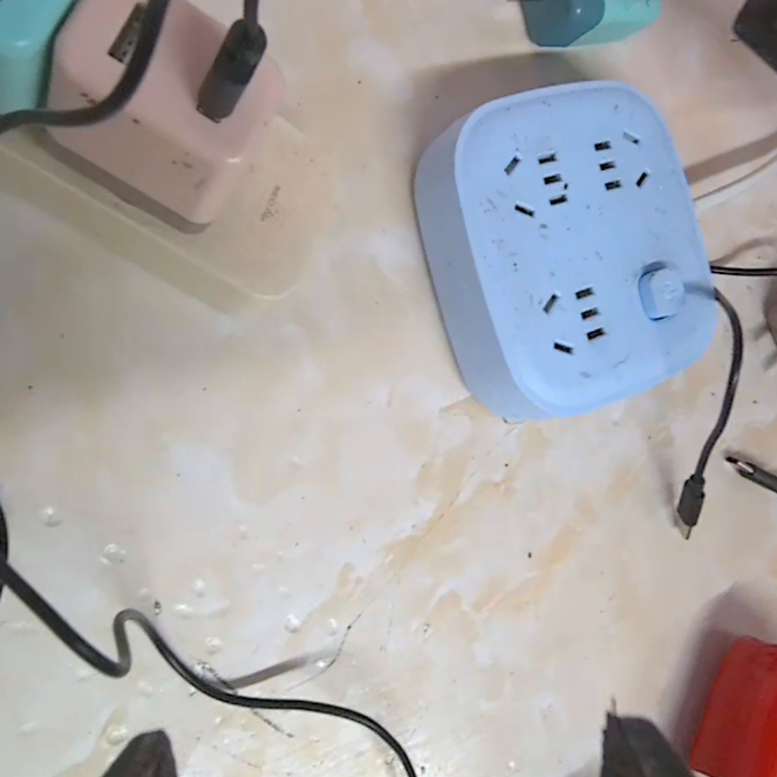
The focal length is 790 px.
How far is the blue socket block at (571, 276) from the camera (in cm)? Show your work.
Physical span ≈ 9.7 cm
Endpoints: (519, 93), (608, 404)
Span in the image = √((608 - 519)² + (404 - 93)²) = 323 px
Distance = focal length × physical span / span in the image = 790 × 9.7 / 323 = 23.7 cm
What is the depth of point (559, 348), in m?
0.247
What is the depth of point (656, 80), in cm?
32.6
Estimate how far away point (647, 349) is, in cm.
26.2
